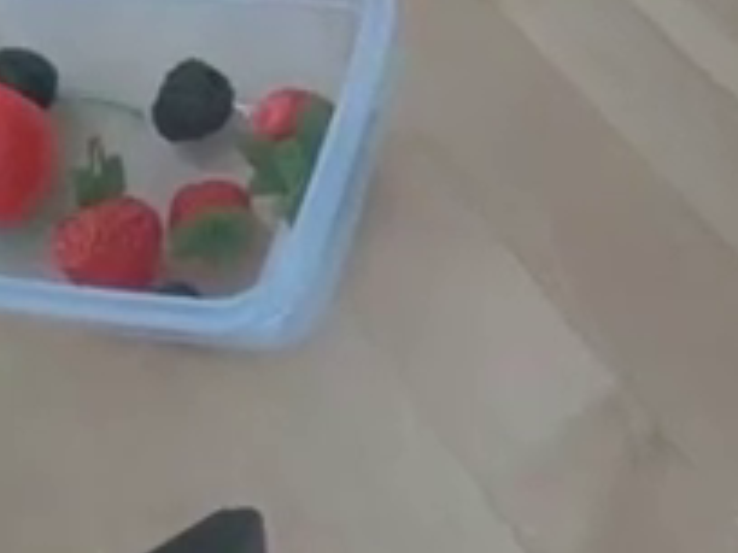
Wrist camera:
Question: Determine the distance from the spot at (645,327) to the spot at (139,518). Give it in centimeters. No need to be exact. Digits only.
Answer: 15

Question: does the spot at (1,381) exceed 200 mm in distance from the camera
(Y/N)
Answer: Y.

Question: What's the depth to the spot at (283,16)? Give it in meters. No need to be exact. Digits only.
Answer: 0.39

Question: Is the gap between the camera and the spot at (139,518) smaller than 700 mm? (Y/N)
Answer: Y.

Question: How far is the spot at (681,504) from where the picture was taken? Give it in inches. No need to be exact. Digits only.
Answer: 12

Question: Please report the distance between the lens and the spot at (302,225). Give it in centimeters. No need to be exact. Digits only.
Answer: 31

